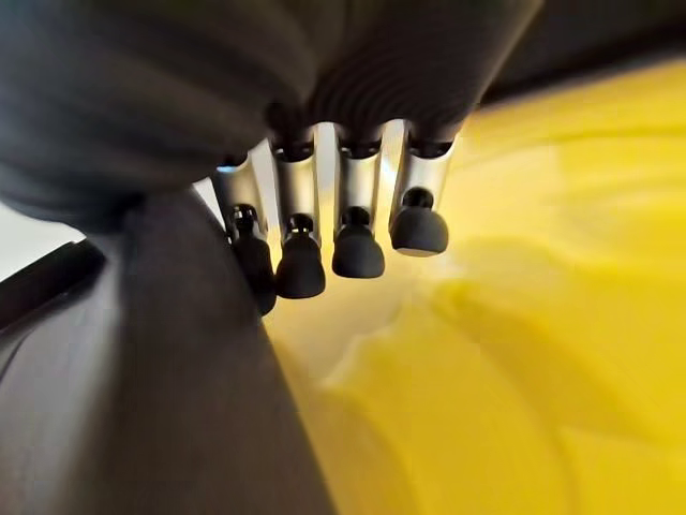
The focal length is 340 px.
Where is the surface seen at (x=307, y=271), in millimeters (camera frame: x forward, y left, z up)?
(120, 7, 1)

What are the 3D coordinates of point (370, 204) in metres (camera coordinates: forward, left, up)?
(0.121, -0.016, 0.025)

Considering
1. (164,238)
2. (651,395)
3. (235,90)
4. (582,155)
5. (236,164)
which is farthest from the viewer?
(582,155)

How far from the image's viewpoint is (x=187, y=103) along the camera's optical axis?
0.198 feet

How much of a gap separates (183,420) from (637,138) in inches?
11.36

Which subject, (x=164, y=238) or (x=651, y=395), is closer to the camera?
(x=164, y=238)

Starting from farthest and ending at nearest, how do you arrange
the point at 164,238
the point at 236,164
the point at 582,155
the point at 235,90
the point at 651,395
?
the point at 582,155 → the point at 651,395 → the point at 236,164 → the point at 164,238 → the point at 235,90

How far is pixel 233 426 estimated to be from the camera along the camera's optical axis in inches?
2.96

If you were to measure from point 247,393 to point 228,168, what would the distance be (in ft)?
0.222

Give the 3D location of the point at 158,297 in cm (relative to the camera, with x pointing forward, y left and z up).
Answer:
(7.7, 3.8, -0.5)

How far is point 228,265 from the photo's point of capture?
0.096m

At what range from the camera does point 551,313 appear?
0.675 ft

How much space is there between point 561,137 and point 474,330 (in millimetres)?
152

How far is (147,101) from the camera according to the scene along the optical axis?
0.189ft

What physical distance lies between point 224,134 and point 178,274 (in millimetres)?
35

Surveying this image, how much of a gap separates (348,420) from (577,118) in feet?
0.875

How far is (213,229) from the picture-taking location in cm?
9.8

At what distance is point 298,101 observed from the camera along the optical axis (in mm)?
73

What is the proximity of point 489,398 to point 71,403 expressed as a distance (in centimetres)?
21.6

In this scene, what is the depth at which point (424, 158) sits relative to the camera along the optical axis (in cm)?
10.1

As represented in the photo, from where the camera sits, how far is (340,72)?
0.219 feet

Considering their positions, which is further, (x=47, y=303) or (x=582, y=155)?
(x=582, y=155)

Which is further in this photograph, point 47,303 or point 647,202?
point 647,202
